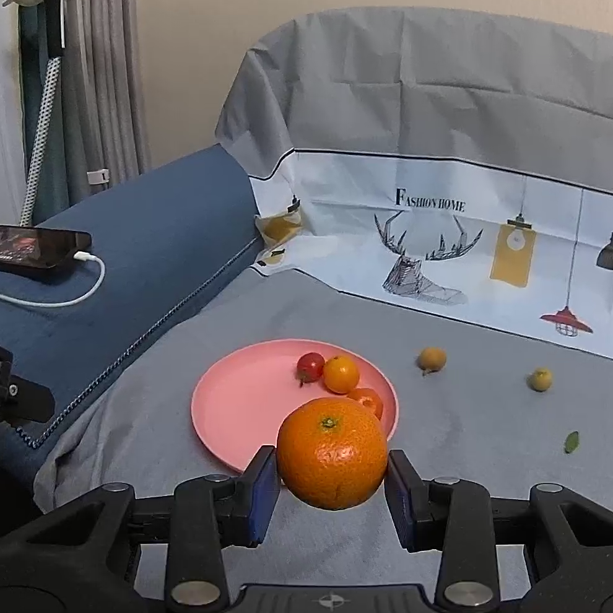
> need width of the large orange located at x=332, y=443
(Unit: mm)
Looks like 31 mm.
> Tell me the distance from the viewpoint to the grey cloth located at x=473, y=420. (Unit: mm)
461 mm, roughly.
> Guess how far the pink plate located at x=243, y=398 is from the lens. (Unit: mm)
I'd estimate 470 mm.
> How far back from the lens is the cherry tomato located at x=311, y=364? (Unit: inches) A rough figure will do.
Its depth is about 19 in.
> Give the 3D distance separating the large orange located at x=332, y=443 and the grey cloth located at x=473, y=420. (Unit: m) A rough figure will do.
Roughly 0.37 m in a straight line.
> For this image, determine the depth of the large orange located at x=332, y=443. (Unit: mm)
That's 125 mm.
